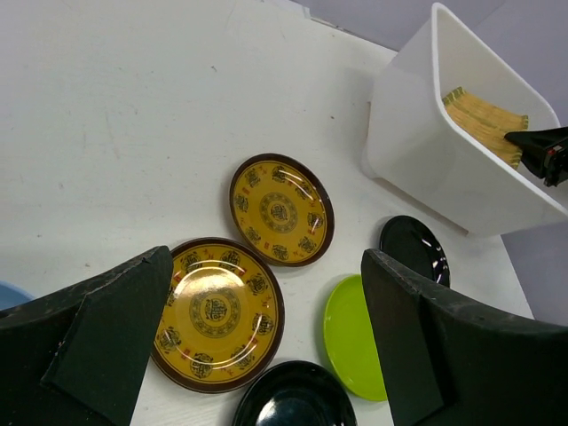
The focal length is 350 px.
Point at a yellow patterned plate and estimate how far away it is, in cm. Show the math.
Location: (222, 323)
Edges: (206, 393), (237, 243)
Size in pixels = √((237 - 206)² + (393 - 243)²) = 153 px
Actual size ≈ 14.9 cm
Depth = focal length · actual size / size in pixels = 350 · 14.9 / 153 = 34.1 cm
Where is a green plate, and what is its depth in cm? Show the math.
Location: (348, 332)
Edges: (337, 285), (361, 397)
Size in pixels = √((361 - 337)² + (397 - 285)²) = 115 px
Actual size ≈ 12.9 cm
Depth = focal length · actual size / size in pixels = 350 · 12.9 / 115 = 39.3 cm
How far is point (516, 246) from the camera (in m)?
0.741
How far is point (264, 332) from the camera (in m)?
0.372
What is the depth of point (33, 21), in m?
0.372
